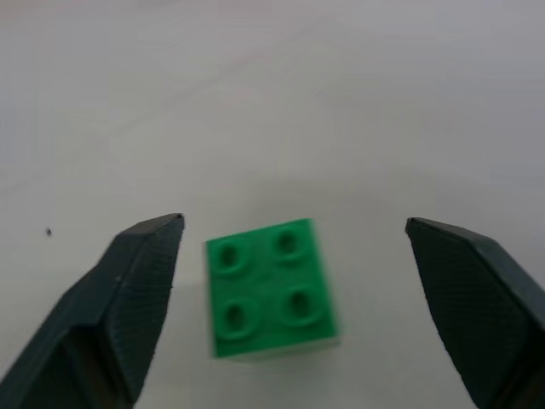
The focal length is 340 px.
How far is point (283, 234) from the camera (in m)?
0.10
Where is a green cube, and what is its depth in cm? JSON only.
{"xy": [272, 287], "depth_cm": 9.4}
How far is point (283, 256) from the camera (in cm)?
9.9
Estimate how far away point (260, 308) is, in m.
0.09
